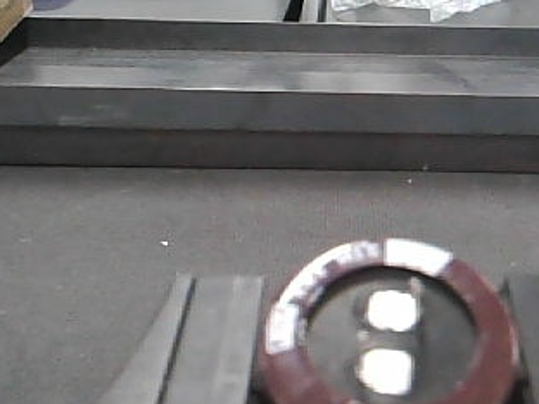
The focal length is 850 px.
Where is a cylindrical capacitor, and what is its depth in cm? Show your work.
Pixel: (389, 349)
Opposite edges: (265, 392), (510, 392)
Span in the image = 510 - 265 = 245 px
Real span: about 2.4 cm
Depth = focal length * real span / span in the image = 850 * 2.4 / 245 = 8.3 cm
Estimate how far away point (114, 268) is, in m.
0.618
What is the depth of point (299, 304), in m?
0.093
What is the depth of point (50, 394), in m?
0.506
